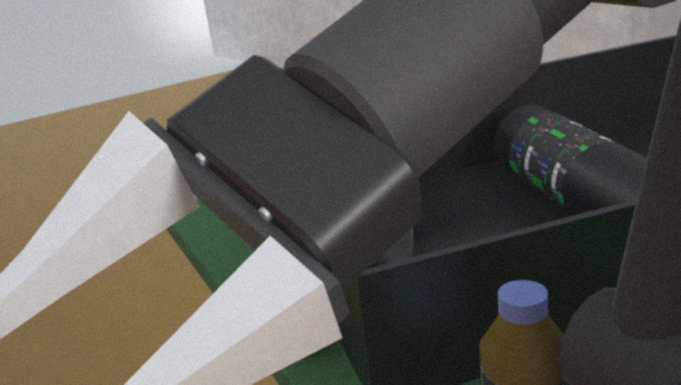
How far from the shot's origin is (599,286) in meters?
0.605

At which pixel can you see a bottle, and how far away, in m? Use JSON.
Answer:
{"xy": [522, 339], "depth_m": 0.464}

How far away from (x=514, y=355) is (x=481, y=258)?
11.1cm

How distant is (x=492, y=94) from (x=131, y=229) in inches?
5.34

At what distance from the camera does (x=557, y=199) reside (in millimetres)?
809

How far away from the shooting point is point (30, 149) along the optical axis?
408.3cm

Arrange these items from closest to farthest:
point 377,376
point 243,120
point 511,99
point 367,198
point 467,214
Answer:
point 367,198 → point 243,120 → point 377,376 → point 467,214 → point 511,99

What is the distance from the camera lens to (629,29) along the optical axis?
10.450ft

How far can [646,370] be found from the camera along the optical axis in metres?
0.400

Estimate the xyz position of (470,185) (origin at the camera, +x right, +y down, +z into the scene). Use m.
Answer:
(0.162, -0.008, 0.936)

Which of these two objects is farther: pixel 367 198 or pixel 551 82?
pixel 551 82

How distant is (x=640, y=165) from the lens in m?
0.719

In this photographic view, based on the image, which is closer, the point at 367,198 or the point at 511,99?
the point at 367,198

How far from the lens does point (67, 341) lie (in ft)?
7.501

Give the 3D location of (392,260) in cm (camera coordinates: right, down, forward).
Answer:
(4.7, 6.1, 68.4)

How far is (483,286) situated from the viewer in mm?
573

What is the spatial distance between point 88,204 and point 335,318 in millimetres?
90

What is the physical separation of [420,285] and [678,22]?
2583 millimetres
